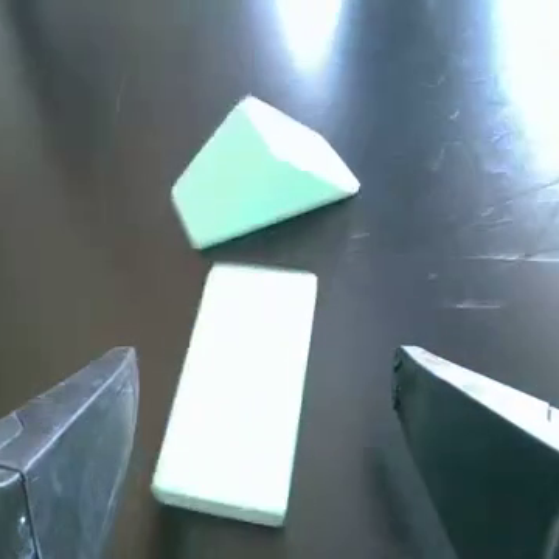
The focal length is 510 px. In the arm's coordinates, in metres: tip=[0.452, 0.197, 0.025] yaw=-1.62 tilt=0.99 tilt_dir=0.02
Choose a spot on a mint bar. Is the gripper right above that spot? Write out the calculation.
Mint bar: pixel (239, 387)
Where the gripper would land: (274, 396)
Gap right in the picture ≈ -0.008 m
Gap up in the picture ≈ 0.003 m
Picture right, in the arm's axes = (cos(yaw), sin(yaw)) = (cos(-1.62), sin(-1.62)) = (-0.049, -0.999)
Picture up, in the arm's axes = (-sin(yaw), cos(yaw)) = (0.999, -0.049)
Move = gap right × picture right + gap up × picture up = -0.008 × (-0.049, -0.999) + 0.003 × (0.999, -0.049) = (0.003, 0.008) m
Goal = tip + move = (0.452, 0.197) + (0.003, 0.008) = (0.455, 0.205) m
Distance to move = √(0.003² + 0.008²) = 0.009 m
Lined up (within 0.02 m)? 0.009 < 0.02, so yes
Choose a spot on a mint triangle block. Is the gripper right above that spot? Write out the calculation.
Mint triangle block: pixel (260, 171)
Where the gripper would land: (274, 396)
Gap right in the picture ≈ 0.001 m
Gap up in the picture ≈ 0.070 m
Picture right, in the arm's axes = (cos(yaw), sin(yaw)) = (cos(-1.62), sin(-1.62)) = (-0.049, -0.999)
Picture up, in the arm's axes = (-sin(yaw), cos(yaw)) = (0.999, -0.049)
Move = gap right × picture right + gap up × picture up = 0.001 × (-0.049, -0.999) + 0.070 × (0.999, -0.049) = (0.070, -0.004) m
Goal = tip + move = (0.452, 0.197) + (0.070, -0.004) = (0.522, 0.193) m
Distance to move = √(0.070² + (-0.004)²) = 0.070 m
Lined up (within 0.02 m)? 0.070 ≥ 0.02, so no
